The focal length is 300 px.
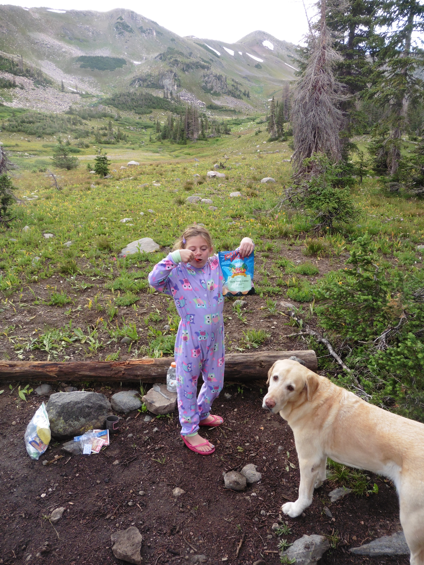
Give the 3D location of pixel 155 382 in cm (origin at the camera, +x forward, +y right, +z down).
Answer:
(446, -83, 148)

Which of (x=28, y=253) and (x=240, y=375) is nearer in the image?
(x=240, y=375)

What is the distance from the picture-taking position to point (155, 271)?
9.96ft

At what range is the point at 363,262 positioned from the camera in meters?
4.03

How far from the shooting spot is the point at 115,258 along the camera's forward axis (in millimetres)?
9008

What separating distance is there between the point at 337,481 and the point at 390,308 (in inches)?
81.5

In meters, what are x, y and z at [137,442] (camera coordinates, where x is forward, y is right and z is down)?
(3.65, -0.90, 1.95)

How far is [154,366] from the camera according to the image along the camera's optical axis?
4.41 m

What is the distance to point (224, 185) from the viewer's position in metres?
17.6

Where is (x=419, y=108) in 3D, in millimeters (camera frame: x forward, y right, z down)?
(17312, 11929, -10014)

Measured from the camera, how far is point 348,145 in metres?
18.6

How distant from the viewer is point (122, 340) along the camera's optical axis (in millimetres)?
5527

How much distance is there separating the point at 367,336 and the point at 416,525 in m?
2.34

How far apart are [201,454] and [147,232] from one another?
8588 millimetres

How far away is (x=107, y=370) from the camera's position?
14.5ft

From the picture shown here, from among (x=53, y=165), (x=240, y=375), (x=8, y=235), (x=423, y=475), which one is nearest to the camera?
(x=423, y=475)

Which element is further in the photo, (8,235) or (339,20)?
(339,20)

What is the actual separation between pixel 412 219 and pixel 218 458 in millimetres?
11617

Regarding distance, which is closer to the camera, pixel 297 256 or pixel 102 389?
pixel 102 389

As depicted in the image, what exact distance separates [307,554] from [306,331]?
3.15 meters

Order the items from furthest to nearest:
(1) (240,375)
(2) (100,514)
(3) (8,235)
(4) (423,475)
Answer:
1. (3) (8,235)
2. (1) (240,375)
3. (2) (100,514)
4. (4) (423,475)

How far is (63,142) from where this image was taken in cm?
4888

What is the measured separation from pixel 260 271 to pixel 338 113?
10864 millimetres
